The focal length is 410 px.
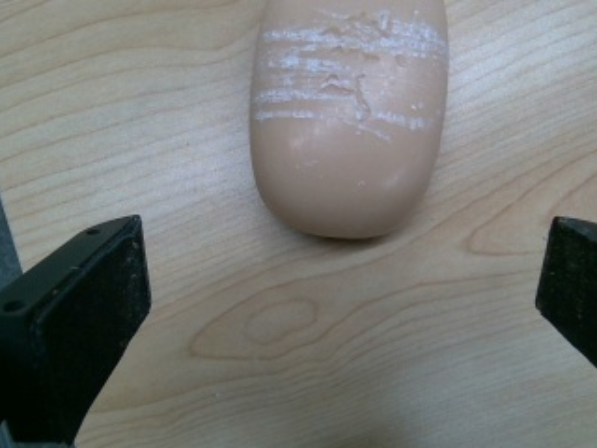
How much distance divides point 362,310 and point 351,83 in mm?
72

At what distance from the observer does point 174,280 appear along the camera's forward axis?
0.137m

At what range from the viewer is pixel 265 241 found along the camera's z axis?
0.136m

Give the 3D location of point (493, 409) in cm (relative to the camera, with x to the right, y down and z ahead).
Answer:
(6.4, 6.1, 13.2)

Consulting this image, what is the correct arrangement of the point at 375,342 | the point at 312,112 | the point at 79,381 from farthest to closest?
the point at 375,342 > the point at 312,112 > the point at 79,381

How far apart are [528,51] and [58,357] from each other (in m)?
0.159

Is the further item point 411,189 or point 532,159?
point 532,159

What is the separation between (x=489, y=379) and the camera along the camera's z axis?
13.2 cm

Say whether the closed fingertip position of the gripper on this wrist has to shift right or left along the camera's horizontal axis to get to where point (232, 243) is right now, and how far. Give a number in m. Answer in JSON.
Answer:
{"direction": "left", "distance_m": 0.033}

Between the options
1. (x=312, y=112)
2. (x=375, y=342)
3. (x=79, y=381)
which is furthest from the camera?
(x=375, y=342)

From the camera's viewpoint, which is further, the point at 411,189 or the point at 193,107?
the point at 193,107

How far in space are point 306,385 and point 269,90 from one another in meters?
0.094

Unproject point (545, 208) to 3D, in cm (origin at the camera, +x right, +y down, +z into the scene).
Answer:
(8.2, -0.5, 13.4)

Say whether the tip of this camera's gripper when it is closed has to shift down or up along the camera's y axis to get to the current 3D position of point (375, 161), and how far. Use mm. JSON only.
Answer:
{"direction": "up", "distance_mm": 19}

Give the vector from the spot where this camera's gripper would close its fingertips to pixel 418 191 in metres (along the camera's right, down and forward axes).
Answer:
(0.024, -0.011, 0.004)

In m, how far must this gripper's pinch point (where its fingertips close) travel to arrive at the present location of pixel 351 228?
0.007

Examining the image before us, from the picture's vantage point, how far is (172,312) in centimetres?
13.7

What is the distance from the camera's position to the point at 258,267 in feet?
0.446

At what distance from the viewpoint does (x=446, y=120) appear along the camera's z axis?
0.136 meters

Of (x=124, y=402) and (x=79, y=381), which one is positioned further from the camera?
(x=124, y=402)

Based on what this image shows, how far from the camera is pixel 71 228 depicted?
5.49 inches

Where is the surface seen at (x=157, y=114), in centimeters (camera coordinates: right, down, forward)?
(-4.9, -3.8, 14.0)

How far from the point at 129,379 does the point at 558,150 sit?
164 mm

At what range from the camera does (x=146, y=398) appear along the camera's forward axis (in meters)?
0.136

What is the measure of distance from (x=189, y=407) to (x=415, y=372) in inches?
3.00

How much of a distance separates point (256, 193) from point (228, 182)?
0.010 meters

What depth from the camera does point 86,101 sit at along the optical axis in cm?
14.1
